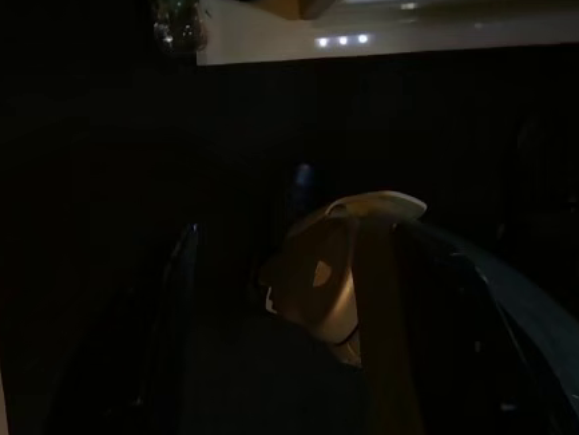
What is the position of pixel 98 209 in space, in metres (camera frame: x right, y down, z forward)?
(-0.240, -0.011, 0.676)

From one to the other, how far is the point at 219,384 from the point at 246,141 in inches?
12.80

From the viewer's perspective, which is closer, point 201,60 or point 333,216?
point 333,216

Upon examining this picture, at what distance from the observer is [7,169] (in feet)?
2.154

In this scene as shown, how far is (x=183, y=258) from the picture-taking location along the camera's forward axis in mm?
93

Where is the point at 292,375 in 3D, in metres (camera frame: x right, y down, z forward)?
(0.003, 0.208, 0.743)

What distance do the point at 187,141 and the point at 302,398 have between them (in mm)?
374

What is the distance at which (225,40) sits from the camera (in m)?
0.642

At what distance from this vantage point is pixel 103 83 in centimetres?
64.1

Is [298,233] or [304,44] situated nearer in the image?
[298,233]

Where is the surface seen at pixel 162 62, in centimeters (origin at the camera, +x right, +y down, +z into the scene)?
(-15.3, -18.7, 64.0)

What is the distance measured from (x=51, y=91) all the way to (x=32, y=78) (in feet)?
0.089

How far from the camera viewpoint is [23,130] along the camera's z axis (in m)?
0.648

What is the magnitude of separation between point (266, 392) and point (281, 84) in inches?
15.94

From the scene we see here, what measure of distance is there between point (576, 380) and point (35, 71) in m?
0.668

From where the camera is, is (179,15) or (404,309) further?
(179,15)

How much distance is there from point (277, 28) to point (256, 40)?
1.17 inches

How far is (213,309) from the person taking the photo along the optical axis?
715 mm

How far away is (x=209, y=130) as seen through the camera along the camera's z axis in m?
0.664

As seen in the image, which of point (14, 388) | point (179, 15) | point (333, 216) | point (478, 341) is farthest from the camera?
point (14, 388)

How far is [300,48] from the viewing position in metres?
0.654

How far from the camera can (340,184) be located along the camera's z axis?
27.35 inches

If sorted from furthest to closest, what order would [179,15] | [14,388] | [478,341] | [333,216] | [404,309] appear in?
[14,388]
[179,15]
[333,216]
[404,309]
[478,341]
